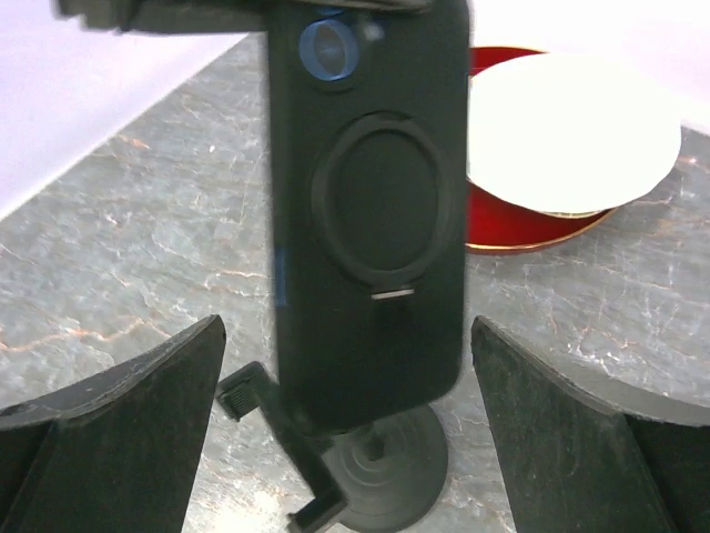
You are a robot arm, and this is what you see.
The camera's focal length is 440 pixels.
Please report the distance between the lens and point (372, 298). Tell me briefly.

Measured from the camera, point (372, 298) is 5.6 in away.

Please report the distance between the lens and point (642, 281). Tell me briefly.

Measured from the camera, point (642, 281) is 15.2 in away.

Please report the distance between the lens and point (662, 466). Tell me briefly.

Measured from the camera, point (662, 466) is 2.3 in away.

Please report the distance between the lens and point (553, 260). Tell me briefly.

Measured from the camera, point (553, 260) is 16.1 in away.

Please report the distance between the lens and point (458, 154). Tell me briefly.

Measured from the camera, point (458, 154) is 6.0 in away.

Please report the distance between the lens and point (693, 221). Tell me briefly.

Measured from the camera, point (693, 221) is 16.2 in away.

